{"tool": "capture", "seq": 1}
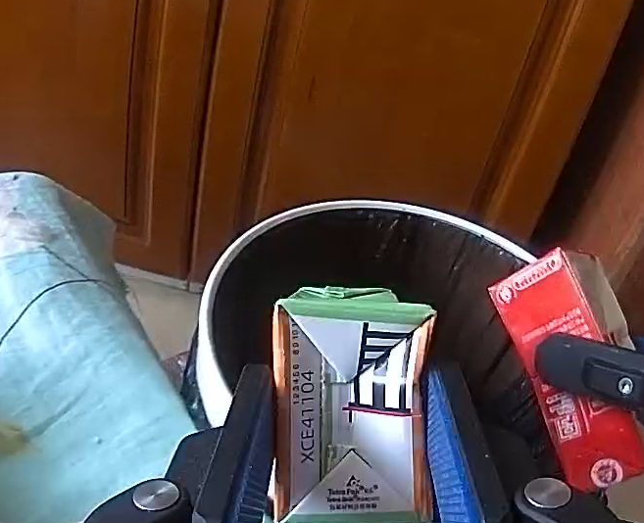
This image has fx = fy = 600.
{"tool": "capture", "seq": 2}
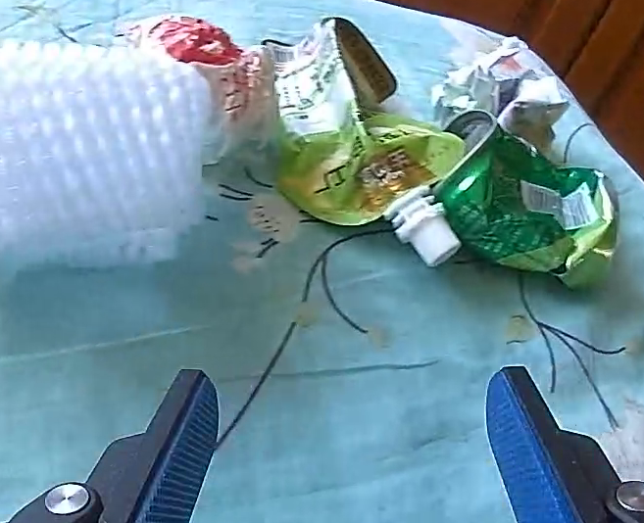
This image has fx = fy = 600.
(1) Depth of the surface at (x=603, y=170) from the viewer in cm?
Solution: 35
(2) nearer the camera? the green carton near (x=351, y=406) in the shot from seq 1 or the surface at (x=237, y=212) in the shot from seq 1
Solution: green carton near (x=351, y=406) in the shot from seq 1
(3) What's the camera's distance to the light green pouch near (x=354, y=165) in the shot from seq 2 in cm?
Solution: 25
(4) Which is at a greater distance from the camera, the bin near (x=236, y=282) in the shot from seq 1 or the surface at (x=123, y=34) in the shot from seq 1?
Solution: surface at (x=123, y=34) in the shot from seq 1
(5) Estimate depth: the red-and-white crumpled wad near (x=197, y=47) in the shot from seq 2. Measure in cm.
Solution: 22
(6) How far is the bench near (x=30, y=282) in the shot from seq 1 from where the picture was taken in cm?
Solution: 28
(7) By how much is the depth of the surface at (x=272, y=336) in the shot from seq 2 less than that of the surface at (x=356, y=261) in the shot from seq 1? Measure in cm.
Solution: 16
